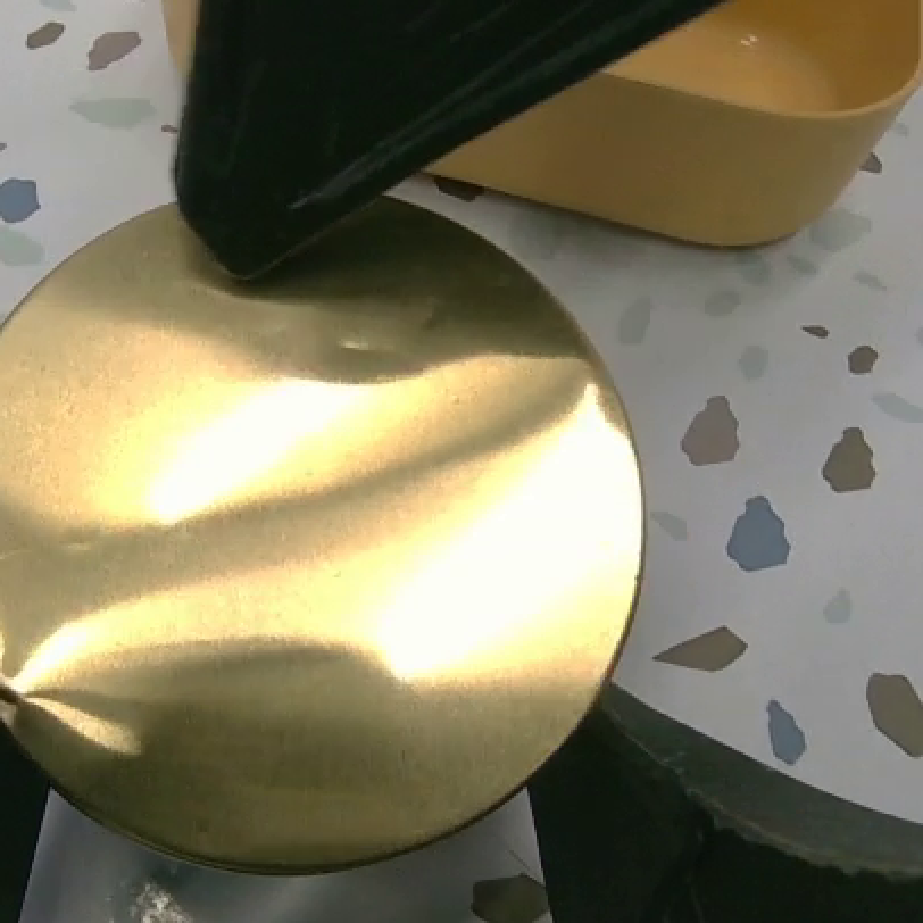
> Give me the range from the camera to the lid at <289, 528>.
10.0 cm
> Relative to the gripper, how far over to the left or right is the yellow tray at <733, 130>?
Right by 9.5 cm
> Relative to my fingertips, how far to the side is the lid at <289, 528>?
Right by 0.3 cm
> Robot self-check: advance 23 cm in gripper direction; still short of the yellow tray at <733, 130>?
No
